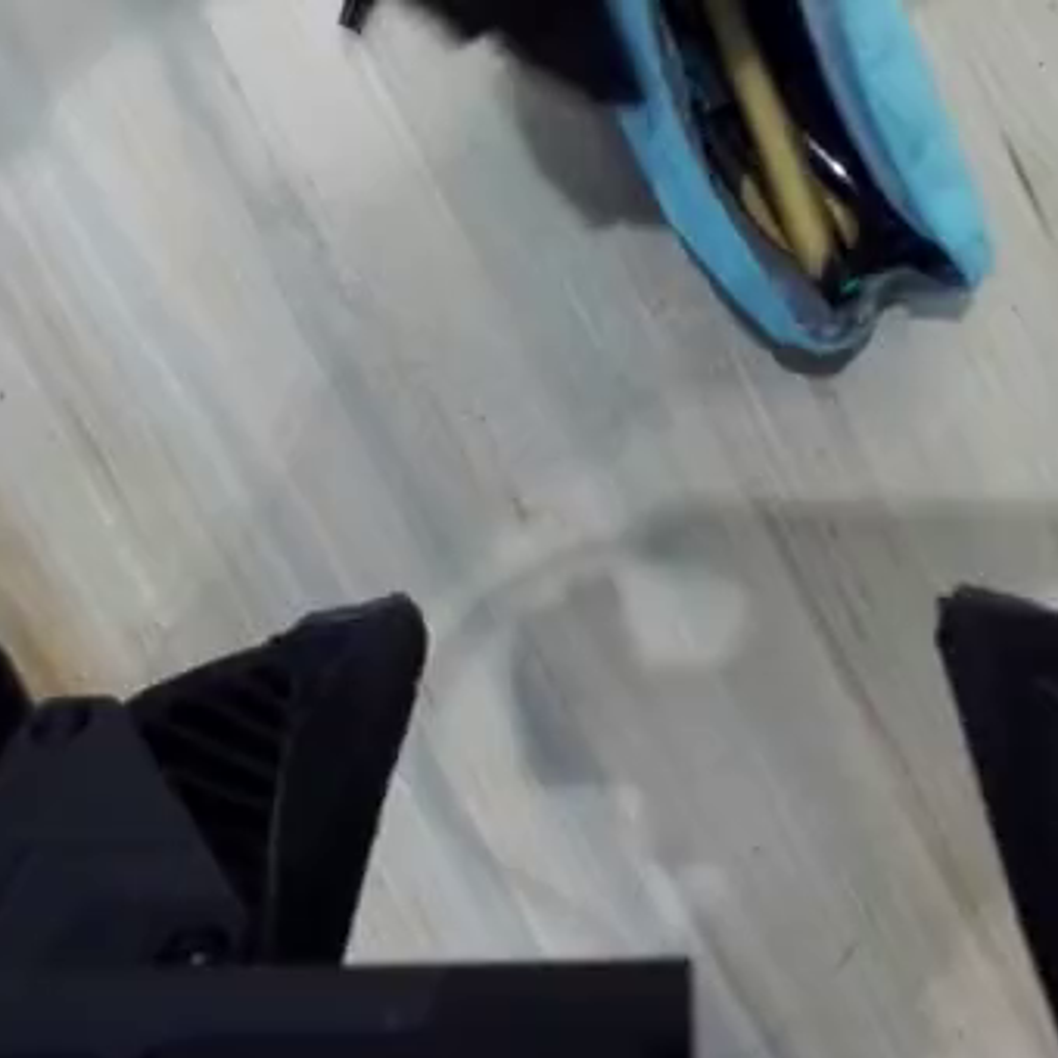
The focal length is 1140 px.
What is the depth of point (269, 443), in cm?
41.2
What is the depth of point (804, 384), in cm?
40.3
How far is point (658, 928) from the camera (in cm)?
42.3
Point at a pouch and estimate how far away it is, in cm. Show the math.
Location: (835, 45)
Endpoints: (662, 204), (935, 97)
Size in the image = √((935 − 662)² + (204 − 97)²) = 293 px
Actual size ≈ 8.1 cm
Distance = focal length × actual size / size in the image = 1140 × 8.1 / 293 = 31.5 cm
